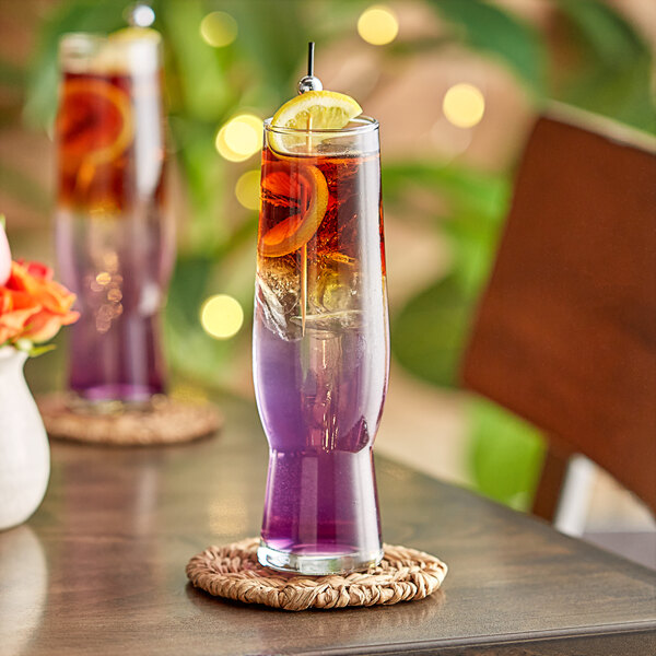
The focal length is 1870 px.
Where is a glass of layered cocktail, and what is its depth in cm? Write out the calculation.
Pixel: (319, 334)
Edges: (319, 91), (319, 573)
Apparent span = 573 - 91 = 482 px
True span ≈ 22.7 cm
Distance from the camera = focal length × true span / apparent span = 1870 × 22.7 / 482 = 88.1 cm
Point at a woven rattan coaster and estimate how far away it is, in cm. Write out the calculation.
Pixel: (314, 590)
Edges: (187, 575), (441, 582)
Apparent span = √((441 - 187)² + (582 - 575)²) = 254 px
True span ≈ 11.8 cm
Distance from the camera = focal length × true span / apparent span = 1870 × 11.8 / 254 = 86.9 cm
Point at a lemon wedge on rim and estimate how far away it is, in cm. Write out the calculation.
Pixel: (311, 117)
Edges: (269, 136), (353, 100)
Apparent span = √((353 - 269)² + (136 - 100)²) = 91 px
True span ≈ 4.2 cm
Distance from the camera = focal length × true span / apparent span = 1870 × 4.2 / 91 = 86.3 cm
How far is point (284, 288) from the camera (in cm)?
87.4
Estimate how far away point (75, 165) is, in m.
1.252
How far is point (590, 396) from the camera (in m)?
1.242
